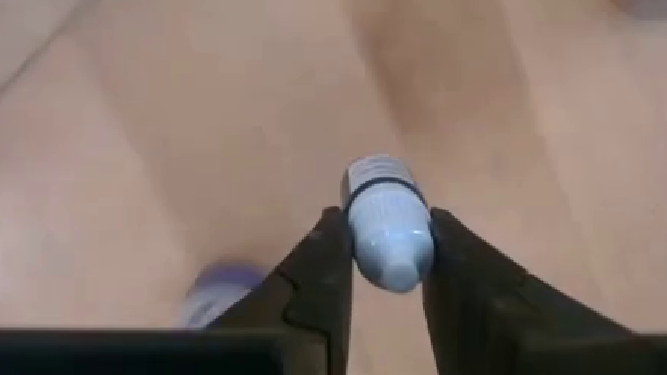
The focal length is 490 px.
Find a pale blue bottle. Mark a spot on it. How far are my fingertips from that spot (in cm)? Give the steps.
Where the fingertips would meet: at (386, 245), depth ≈ 10.9 cm
Pale blue bottle: at (384, 232), depth ≈ 9.0 cm
Ahead = object depth − fingertip depth = 9.0 − 10.9 = -1.9 cm
Right of the fingertips ≈ -0.2 cm
Down from the fingertips ≈ -0.6 cm
Total distance = √(ahead² + right² + down²) = √((-1.9)² + (-0.2)² + (-0.6)²) = 2.0 cm
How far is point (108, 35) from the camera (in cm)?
17.4
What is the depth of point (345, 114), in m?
0.175
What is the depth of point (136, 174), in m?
0.185
